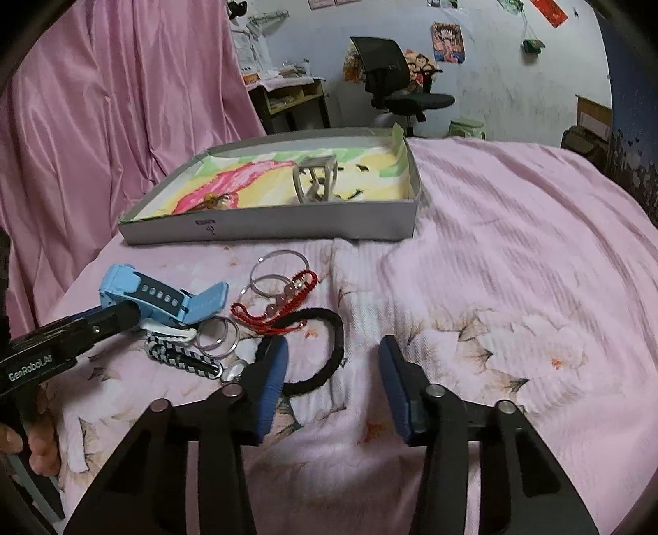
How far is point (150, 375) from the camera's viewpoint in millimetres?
123

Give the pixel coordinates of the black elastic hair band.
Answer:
(329, 350)

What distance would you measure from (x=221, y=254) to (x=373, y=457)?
0.195 metres

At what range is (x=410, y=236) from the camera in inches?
7.44

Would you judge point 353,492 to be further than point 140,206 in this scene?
No

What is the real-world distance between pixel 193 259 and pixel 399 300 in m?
0.179

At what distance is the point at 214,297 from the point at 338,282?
0.242 ft

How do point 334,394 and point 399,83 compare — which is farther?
point 399,83

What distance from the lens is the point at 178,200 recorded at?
1.026 ft

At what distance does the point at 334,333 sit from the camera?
136 mm

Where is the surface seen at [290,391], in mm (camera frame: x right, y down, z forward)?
(-20, 56, 115)

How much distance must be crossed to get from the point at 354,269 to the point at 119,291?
16.0cm

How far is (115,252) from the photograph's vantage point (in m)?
0.243

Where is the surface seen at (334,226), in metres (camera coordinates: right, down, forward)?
(0.003, -0.039, 0.193)

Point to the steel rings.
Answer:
(218, 336)

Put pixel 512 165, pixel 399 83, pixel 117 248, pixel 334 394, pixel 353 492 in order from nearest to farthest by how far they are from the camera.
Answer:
pixel 353 492 → pixel 334 394 → pixel 117 248 → pixel 512 165 → pixel 399 83

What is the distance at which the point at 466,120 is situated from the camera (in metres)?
1.464

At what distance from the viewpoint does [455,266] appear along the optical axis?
0.160 meters

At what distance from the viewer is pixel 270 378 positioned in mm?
86
